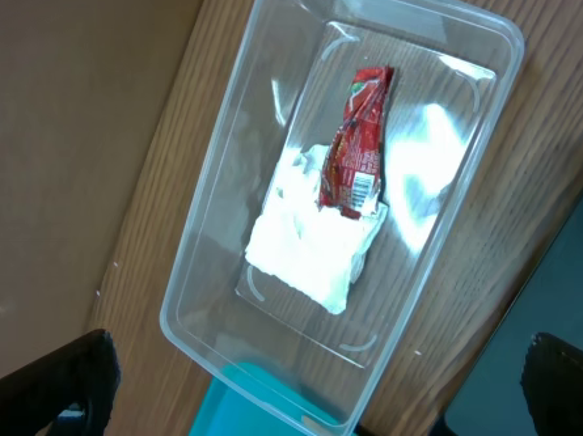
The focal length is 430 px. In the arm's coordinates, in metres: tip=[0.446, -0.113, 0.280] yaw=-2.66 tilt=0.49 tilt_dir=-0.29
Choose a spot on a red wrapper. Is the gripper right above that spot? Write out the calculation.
Red wrapper: at (350, 189)
Going straight down, the gripper lands at: (443, 210)
Error right in the image: about -0.072 m
Error up in the image: about 0.018 m
Image right, in the arm's axes = (cos(yaw), sin(yaw)) = (cos(-2.66), sin(-2.66)) = (-0.886, -0.463)
Image up, in the arm's axes = (-sin(yaw), cos(yaw)) = (0.463, -0.886)
Move = error right * image right + error up * image up = -0.072 * (-0.886, -0.463) + 0.018 * (0.463, -0.886) = (0.072, 0.017) m
Goal = tip + move = (0.446, -0.113) + (0.072, 0.017) = (0.518, -0.096) m
Length of the move = sqrt(0.072^2 + 0.017^2) = 0.074 m
Lined up (within 0.02 m)? 0.074 >= 0.02, so no
